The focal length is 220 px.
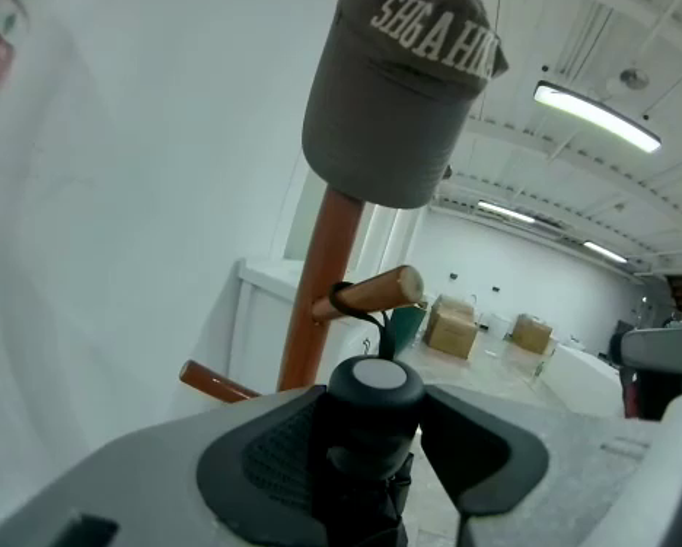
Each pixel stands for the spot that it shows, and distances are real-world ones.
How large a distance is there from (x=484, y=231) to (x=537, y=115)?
3.363 m

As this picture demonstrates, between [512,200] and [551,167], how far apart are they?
1253 mm

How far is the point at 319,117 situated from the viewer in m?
0.133

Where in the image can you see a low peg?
(385,289)

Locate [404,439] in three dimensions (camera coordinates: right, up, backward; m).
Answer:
(0.029, -0.081, -0.088)

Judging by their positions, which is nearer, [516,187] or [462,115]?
[462,115]

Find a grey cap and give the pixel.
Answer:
(402,73)

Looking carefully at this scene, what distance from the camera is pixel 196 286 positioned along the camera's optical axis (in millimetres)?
695

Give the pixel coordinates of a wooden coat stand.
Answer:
(328, 283)

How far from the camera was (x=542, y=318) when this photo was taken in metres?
3.864

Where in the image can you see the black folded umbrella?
(369, 458)

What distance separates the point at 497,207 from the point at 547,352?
3416mm

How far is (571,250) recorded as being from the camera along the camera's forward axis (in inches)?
134.61

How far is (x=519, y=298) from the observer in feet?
13.593

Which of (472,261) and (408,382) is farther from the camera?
(472,261)

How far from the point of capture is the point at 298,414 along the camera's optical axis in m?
0.083

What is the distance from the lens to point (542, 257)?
12.735ft

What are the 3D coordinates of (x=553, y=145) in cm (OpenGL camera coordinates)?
(248.1, 161.0, -170.5)

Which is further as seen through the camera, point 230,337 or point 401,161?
point 230,337

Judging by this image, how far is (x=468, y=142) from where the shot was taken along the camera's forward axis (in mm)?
2679

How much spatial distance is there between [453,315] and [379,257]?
1.336 metres
